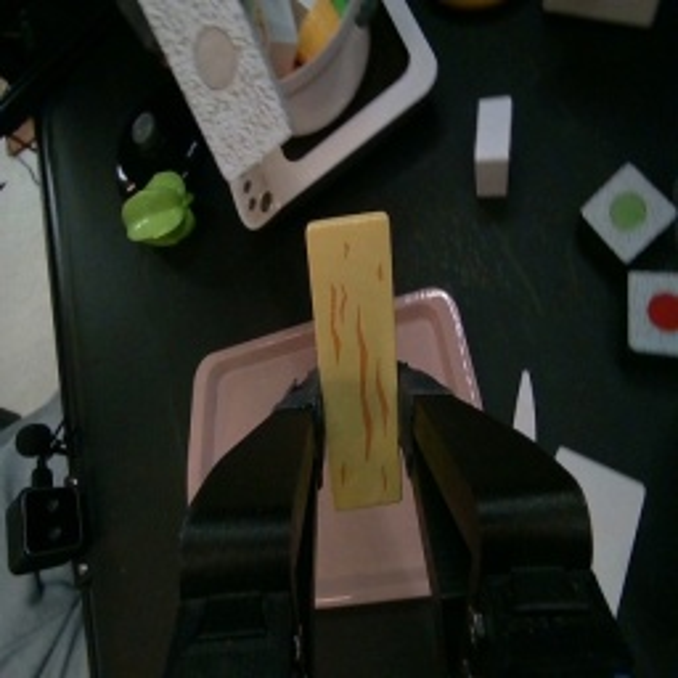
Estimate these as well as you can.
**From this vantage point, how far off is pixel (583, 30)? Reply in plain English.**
I'd estimate 26.7 centimeters.

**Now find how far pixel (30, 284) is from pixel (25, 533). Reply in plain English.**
roughly 139.4 centimeters

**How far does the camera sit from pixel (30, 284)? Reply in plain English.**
Looks like 141.0 centimeters.

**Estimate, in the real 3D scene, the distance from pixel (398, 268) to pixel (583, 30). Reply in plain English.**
Around 16.6 centimeters, point to point.

